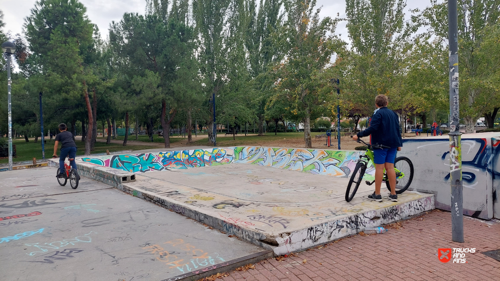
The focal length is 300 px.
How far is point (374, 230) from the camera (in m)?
4.492
